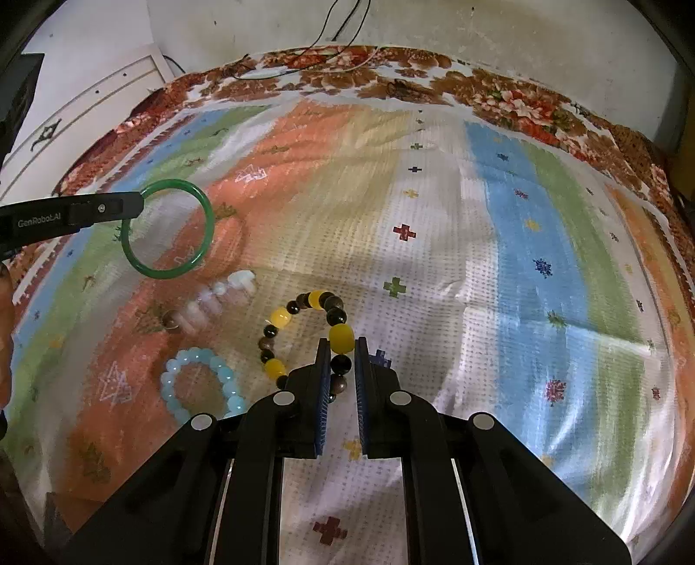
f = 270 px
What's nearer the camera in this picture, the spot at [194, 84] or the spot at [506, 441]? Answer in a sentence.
The spot at [506, 441] is the nearer one.
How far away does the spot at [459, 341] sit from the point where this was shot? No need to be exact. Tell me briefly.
Estimated at 17 centimeters.
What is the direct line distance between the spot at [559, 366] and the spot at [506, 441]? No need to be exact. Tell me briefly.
Approximately 16 centimeters.
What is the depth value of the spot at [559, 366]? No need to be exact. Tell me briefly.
15 centimeters.
